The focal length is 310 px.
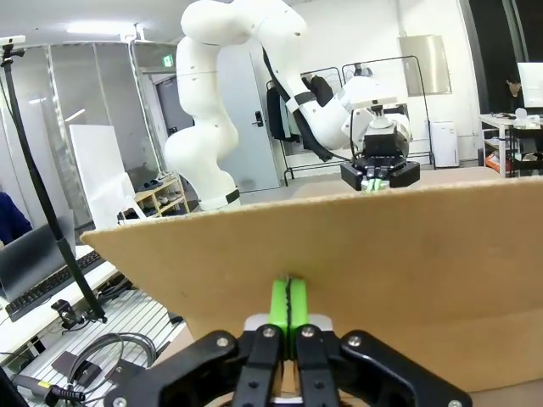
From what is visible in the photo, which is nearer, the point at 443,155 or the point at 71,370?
the point at 71,370

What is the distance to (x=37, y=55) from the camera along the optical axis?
1.929 metres

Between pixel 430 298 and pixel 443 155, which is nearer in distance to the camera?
pixel 430 298

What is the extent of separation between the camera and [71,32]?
237.1cm

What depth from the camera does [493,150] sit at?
2.495 meters

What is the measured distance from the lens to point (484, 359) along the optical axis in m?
0.172

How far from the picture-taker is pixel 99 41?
256.7 cm

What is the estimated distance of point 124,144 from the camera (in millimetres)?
3062

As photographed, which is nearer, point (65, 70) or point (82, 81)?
point (65, 70)

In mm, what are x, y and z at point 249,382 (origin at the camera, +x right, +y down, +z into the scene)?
(-7, 52, 82)

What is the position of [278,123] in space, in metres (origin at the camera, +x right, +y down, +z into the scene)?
(0.088, -1.137, 3.818)

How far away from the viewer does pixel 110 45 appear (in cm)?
274.9

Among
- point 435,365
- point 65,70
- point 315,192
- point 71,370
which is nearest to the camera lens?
point 435,365

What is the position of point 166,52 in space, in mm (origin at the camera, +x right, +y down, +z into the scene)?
(-1457, -2192, 3631)

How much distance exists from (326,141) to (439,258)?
0.517m

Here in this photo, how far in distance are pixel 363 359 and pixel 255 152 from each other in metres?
3.981

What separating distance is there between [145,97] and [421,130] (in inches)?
137.29

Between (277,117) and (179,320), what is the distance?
3.467m

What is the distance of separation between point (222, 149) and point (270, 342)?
2.448 ft

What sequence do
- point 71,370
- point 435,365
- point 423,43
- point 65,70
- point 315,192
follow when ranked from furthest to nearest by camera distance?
point 423,43 > point 65,70 > point 315,192 > point 71,370 > point 435,365

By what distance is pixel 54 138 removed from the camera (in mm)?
2251

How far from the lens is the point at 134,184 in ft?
10.421

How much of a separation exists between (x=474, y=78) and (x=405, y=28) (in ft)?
3.589
